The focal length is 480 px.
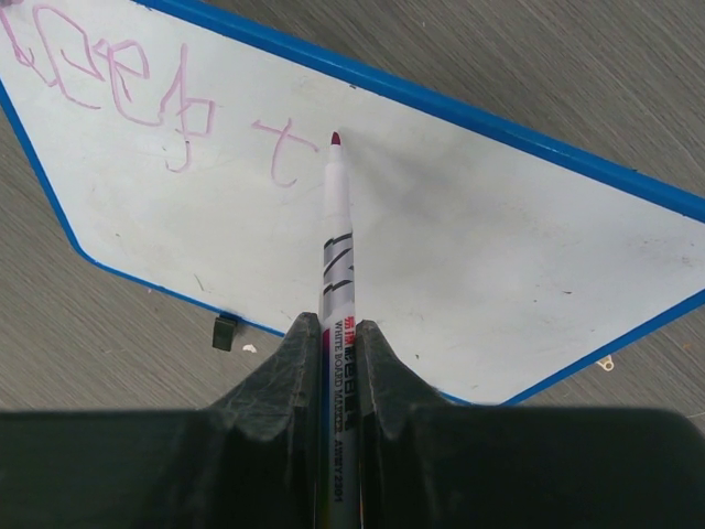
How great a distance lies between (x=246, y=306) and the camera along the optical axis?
0.995ft

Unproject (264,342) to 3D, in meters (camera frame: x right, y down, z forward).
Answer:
(-0.063, 0.056, 0.345)

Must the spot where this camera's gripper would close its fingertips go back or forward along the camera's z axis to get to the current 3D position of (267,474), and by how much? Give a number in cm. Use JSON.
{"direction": "back", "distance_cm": 9.8}

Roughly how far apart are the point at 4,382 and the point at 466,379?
337 mm

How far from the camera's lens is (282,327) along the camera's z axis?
0.314 meters

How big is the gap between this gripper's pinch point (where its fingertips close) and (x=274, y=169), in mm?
78

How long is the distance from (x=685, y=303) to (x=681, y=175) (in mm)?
187

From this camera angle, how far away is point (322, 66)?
148mm

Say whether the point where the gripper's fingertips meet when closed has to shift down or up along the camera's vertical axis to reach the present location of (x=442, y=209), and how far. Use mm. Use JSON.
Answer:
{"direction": "up", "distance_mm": 41}

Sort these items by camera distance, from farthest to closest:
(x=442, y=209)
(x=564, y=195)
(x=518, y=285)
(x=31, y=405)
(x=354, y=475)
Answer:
(x=31, y=405) → (x=518, y=285) → (x=442, y=209) → (x=564, y=195) → (x=354, y=475)

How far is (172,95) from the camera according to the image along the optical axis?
17.5cm

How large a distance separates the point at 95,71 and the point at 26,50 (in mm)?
28

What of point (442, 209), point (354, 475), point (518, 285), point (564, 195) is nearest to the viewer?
point (354, 475)

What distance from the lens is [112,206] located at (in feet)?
0.823

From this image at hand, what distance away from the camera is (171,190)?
22.4 centimetres

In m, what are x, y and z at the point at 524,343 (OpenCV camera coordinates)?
(0.087, 0.040, 0.241)

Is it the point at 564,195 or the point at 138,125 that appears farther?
the point at 138,125

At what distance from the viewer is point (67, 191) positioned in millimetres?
249

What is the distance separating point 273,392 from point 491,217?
0.401ft

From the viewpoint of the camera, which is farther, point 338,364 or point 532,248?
point 532,248

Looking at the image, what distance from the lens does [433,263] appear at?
8.45 inches

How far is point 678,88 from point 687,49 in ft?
0.084

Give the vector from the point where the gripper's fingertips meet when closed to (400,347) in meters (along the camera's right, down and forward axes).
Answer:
(0.033, 0.030, 0.138)

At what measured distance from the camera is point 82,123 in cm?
20.3

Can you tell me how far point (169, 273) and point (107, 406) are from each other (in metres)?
0.136

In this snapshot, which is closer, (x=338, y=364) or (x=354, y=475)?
(x=354, y=475)

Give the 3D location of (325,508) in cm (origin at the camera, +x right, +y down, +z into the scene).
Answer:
(-0.5, 4.9, 9.4)
